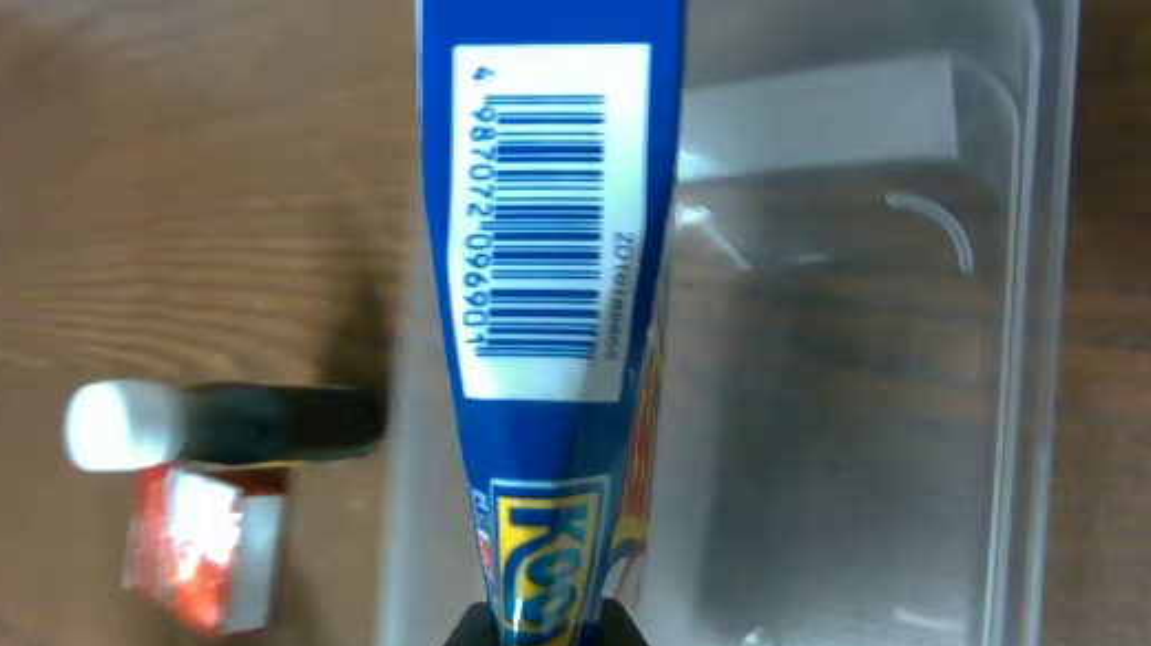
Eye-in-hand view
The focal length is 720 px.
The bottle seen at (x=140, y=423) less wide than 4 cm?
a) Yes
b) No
a) Yes
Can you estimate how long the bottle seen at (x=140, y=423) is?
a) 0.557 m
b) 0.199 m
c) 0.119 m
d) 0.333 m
c) 0.119 m
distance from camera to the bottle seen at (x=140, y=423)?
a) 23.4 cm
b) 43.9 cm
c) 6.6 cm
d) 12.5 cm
a) 23.4 cm
